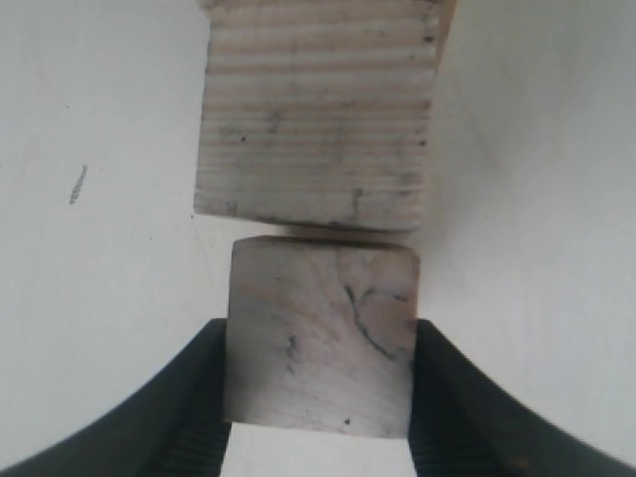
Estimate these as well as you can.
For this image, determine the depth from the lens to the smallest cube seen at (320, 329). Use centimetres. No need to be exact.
10 centimetres
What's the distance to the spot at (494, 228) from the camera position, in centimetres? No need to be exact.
14 centimetres
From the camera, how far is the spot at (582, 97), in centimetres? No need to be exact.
14 centimetres
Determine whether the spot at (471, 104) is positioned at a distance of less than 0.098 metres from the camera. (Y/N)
N
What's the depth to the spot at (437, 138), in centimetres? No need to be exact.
15 centimetres
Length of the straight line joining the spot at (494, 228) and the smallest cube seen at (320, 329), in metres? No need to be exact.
0.07 metres
